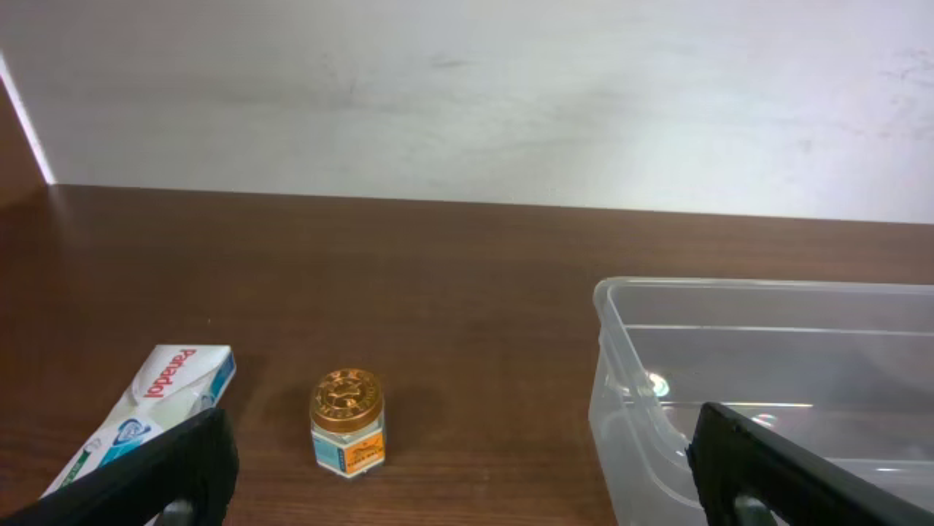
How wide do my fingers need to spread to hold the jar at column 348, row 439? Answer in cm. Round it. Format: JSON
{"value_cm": 4}
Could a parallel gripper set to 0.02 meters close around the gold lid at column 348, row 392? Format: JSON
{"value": false}
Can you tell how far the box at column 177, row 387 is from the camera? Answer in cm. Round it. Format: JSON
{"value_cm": 28}
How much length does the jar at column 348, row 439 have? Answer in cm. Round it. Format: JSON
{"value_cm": 6}
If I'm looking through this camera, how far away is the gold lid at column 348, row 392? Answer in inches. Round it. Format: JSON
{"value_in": 10}
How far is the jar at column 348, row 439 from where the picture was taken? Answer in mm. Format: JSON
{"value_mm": 253}
